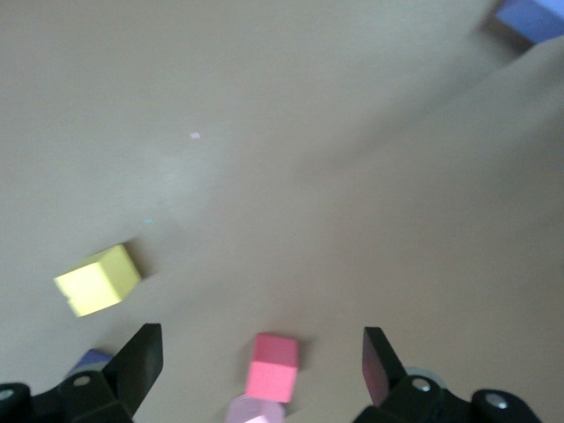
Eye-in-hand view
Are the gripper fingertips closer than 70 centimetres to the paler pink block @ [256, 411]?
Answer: Yes.
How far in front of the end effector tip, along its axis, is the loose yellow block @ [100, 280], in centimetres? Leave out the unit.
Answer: 25.2
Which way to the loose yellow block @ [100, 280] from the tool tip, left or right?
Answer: left
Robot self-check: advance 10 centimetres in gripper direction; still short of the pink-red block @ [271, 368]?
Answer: Yes.
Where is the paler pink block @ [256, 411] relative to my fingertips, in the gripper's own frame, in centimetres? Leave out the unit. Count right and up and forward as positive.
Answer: [-3.0, -24.7, 30.3]
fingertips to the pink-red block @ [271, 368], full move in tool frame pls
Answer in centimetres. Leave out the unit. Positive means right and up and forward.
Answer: [-0.7, -16.6, 27.4]
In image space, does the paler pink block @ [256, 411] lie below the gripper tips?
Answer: Yes.
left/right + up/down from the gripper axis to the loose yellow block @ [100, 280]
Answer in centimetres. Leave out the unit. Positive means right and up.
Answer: [-21.8, -4.1]
